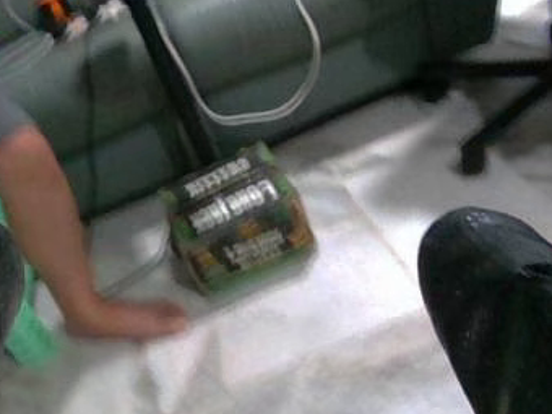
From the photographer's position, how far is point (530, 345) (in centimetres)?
7.9

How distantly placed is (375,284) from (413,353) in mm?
163

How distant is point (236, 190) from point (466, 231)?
3.767 feet

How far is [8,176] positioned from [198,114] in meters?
0.532

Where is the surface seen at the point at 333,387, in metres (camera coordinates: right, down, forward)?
(0.086, 0.279, 1.038)

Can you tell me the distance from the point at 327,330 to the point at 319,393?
126 millimetres

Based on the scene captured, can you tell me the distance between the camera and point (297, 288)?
1.227m

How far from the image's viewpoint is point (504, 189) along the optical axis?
1279mm

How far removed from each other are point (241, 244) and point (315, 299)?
16.5 cm

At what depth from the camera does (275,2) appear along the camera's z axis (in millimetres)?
1324

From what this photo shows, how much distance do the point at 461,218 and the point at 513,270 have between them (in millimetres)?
19

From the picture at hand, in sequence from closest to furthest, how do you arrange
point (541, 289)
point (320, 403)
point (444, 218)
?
point (541, 289) → point (444, 218) → point (320, 403)

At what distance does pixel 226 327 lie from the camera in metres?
1.201

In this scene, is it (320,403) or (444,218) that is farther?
(320,403)

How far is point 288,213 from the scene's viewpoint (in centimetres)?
119.4

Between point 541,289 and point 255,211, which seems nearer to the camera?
point 541,289

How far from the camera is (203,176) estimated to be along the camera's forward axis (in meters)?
1.308

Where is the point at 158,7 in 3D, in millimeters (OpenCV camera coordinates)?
(-237, -400, 1306)

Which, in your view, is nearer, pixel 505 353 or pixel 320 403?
pixel 505 353

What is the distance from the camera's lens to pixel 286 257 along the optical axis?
124.3 centimetres

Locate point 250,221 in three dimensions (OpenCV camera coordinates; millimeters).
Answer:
(-48, 27, 1183)

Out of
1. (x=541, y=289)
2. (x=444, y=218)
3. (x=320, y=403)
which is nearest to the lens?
(x=541, y=289)

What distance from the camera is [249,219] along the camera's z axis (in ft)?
3.876
